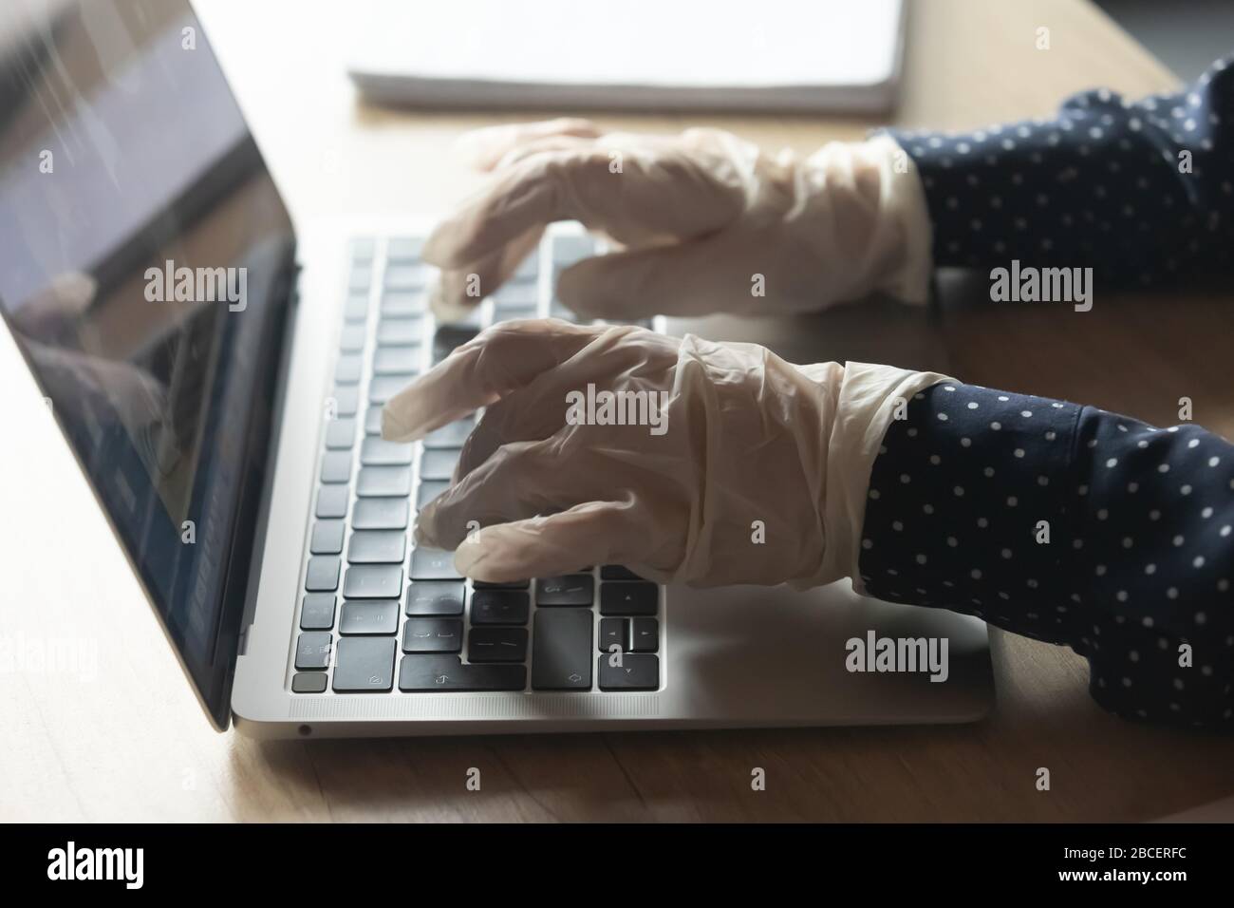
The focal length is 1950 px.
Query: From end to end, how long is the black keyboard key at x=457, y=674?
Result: approx. 0.040 metres
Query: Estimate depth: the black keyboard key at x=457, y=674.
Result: approx. 0.608 metres
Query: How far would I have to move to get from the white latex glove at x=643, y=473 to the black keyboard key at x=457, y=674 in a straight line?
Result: approx. 0.086 metres
